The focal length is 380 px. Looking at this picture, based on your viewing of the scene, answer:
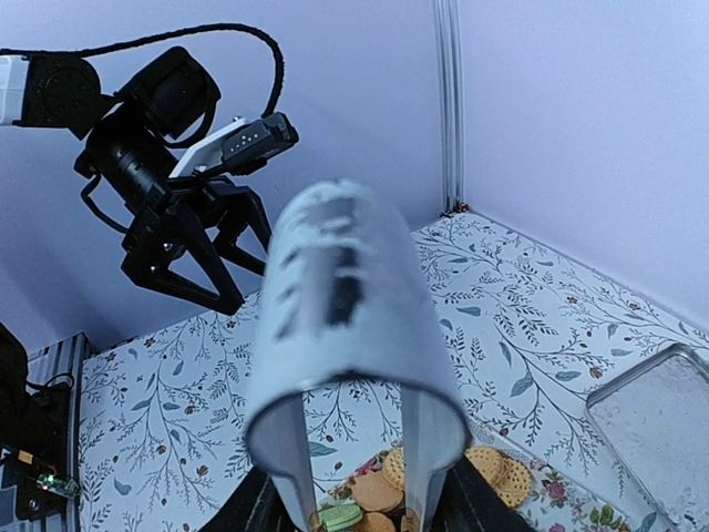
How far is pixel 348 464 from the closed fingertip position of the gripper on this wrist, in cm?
23.7

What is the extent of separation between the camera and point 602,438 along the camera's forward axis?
0.883 ft

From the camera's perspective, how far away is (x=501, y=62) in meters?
0.53

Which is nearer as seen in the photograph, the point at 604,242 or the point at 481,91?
the point at 604,242

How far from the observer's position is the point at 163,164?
0.878 ft

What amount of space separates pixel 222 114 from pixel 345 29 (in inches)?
9.11

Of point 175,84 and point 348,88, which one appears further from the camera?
point 348,88

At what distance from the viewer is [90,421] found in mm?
342

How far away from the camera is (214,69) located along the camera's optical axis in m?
0.45

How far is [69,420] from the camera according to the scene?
0.34 m

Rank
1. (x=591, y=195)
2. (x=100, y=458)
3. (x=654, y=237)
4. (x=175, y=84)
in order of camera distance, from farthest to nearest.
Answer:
(x=591, y=195) > (x=654, y=237) > (x=100, y=458) > (x=175, y=84)

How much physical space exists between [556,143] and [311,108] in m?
0.38

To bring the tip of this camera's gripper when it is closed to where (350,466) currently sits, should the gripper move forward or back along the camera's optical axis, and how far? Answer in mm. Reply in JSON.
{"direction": "forward", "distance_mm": 202}

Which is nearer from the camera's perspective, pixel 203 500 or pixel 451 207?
pixel 203 500

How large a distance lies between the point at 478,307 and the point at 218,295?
0.33m

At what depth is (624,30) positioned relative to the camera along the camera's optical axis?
0.33m

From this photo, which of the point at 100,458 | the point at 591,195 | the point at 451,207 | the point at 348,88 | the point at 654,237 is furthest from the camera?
the point at 451,207

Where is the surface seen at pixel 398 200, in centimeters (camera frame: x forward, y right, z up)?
(69.6, 8.0, 11.9)

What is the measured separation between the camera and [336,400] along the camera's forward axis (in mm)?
360

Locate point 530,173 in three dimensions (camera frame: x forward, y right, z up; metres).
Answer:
(0.569, 0.289, 0.150)

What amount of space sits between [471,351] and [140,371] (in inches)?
15.86

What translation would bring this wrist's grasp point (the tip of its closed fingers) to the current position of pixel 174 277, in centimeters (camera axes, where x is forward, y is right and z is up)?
(14.6, -12.6, 4.3)

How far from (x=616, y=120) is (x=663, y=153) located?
7.9cm

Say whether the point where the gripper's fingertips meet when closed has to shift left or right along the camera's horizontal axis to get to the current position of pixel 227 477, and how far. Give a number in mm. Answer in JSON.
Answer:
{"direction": "left", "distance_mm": 117}

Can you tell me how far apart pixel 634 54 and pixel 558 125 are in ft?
0.55

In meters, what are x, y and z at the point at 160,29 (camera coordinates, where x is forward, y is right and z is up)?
(0.383, -0.256, 0.307)

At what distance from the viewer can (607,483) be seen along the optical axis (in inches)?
9.14
